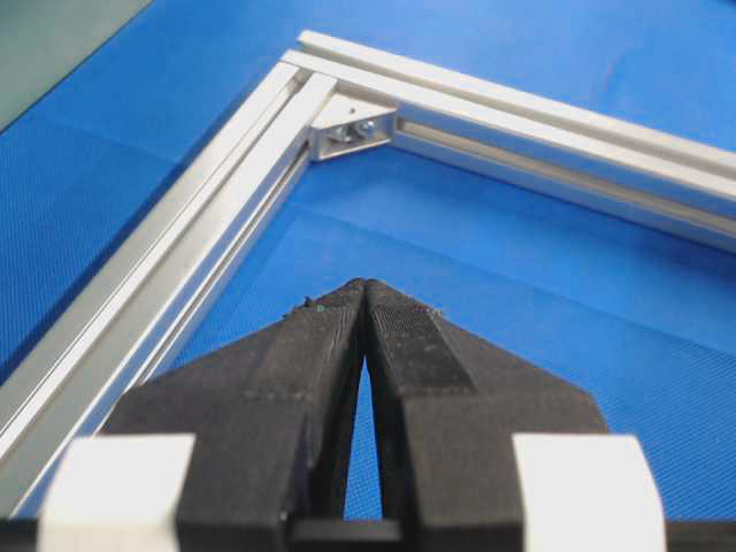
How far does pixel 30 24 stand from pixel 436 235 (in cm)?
23.7

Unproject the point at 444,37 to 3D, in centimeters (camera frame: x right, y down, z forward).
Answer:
(4.7, -12.4, 38.8)

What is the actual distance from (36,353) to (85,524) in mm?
181

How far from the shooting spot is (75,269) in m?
0.276

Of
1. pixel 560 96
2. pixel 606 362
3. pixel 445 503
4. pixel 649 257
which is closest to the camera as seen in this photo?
pixel 445 503

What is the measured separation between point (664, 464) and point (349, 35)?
261mm

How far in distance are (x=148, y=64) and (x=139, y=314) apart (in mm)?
172

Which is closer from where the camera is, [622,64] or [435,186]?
[435,186]

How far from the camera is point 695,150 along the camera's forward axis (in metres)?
0.280

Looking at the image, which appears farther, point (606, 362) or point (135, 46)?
point (135, 46)

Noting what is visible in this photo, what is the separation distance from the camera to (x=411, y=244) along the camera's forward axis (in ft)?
0.948

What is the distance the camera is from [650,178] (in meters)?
0.280

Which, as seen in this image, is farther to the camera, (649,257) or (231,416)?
(649,257)

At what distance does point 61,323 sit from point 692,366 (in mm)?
214

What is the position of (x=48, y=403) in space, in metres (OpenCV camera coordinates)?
(-0.091, 0.039, 0.218)

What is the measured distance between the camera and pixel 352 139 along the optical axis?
0.317m

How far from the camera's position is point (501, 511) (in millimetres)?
61

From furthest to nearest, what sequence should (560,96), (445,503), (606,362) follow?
1. (560,96)
2. (606,362)
3. (445,503)

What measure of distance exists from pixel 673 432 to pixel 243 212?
0.550 ft

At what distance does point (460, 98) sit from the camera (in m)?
0.311

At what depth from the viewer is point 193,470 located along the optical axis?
66 mm

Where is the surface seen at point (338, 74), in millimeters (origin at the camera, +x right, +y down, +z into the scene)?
(-7, -86, 318)

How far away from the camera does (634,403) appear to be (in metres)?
0.246
